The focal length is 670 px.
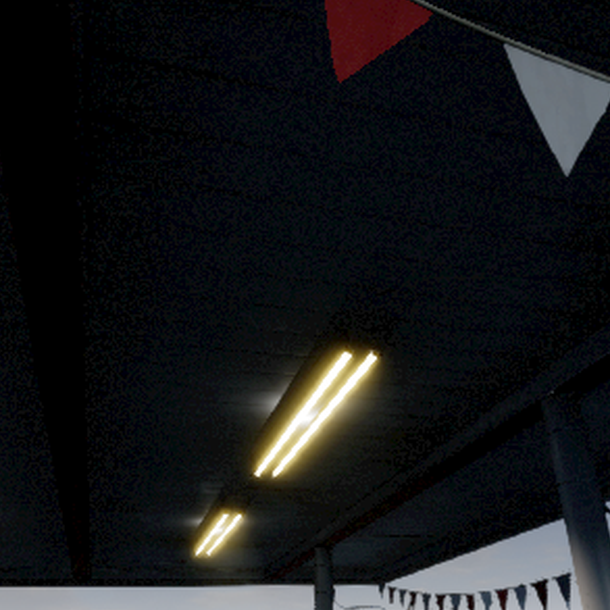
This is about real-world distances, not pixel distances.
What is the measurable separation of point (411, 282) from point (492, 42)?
166 centimetres

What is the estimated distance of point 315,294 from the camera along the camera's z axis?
13.1 feet

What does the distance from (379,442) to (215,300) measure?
3090 millimetres

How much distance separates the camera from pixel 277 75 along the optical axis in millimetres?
2573

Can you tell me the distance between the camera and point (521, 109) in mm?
2741

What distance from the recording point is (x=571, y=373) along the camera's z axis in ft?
15.4

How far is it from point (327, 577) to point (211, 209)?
814 centimetres

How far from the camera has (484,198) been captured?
3240mm

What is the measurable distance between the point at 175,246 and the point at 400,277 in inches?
50.5

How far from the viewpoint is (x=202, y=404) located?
5483 mm

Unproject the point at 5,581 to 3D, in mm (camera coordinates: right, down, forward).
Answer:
(-5396, 5020, 12029)

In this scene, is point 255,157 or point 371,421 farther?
point 371,421

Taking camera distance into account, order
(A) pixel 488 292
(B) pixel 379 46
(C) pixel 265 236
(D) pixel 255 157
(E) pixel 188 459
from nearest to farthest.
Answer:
(B) pixel 379 46, (D) pixel 255 157, (C) pixel 265 236, (A) pixel 488 292, (E) pixel 188 459

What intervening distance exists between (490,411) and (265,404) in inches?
76.5

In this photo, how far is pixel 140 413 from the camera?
5.61 m

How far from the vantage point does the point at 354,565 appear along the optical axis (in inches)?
526

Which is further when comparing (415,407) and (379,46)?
(415,407)

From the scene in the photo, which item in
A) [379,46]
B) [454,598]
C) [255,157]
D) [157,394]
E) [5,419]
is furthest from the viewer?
[454,598]

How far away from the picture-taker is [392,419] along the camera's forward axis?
19.4ft

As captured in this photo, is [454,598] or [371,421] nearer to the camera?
[371,421]

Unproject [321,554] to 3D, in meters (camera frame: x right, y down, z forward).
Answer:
(0.27, 3.85, 10.09)

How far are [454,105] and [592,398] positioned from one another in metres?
3.81

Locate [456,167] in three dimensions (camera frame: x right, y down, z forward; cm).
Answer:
(70, -62, 304)
